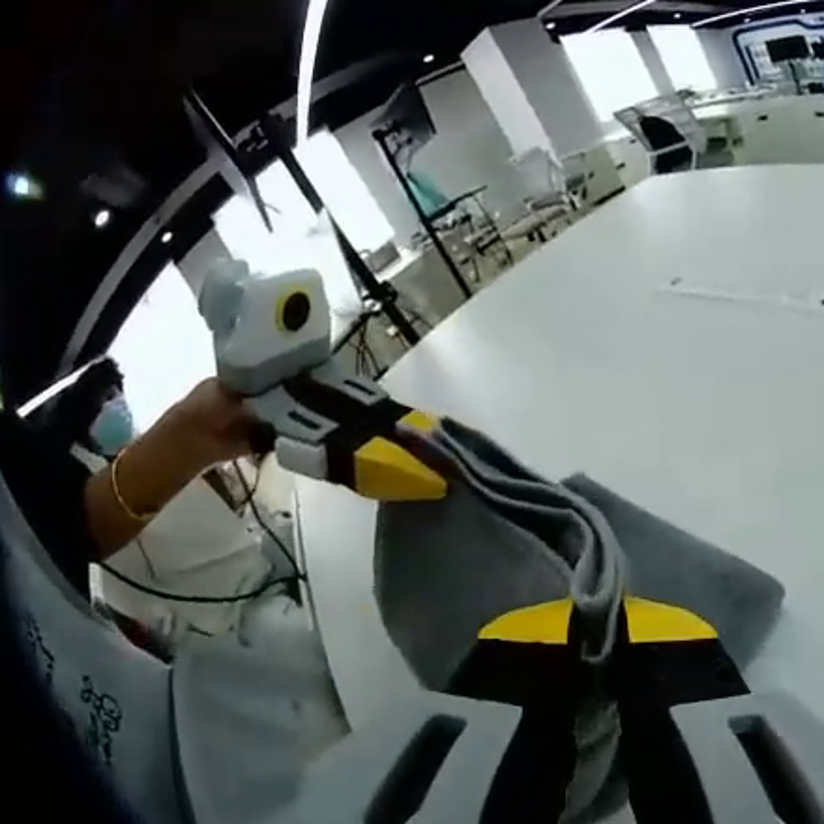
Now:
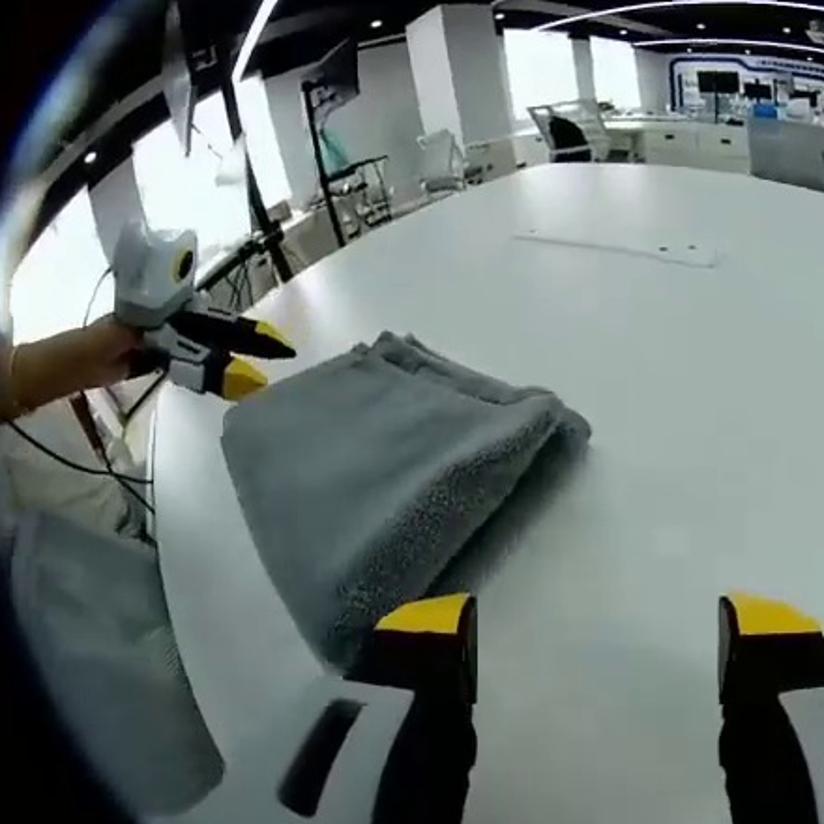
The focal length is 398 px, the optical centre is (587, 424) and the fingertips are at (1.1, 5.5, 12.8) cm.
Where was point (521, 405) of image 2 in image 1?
[732, 580]
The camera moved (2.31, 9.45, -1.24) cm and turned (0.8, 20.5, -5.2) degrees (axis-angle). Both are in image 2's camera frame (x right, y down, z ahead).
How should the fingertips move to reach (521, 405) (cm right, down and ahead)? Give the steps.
In image 1: (732, 580)
Lens distortion: too large to triangulate
Depth by eye ≈ 18.5 cm
Right of the camera = (x − centre x) × depth / focal length = (521 − 587) × 18.5 / 398 = -3.1 cm
Down from the camera = (y − centre y) × depth / focal length = (405 − 424) × 18.5 / 398 = -0.9 cm
From the fingertips = (right, down, depth) − fingertips = (-3.1, -0.9, 18.5) − (1.1, 5.5, 12.8) = (-4.2, -6.4, 5.7) cm
Between the fingers? no
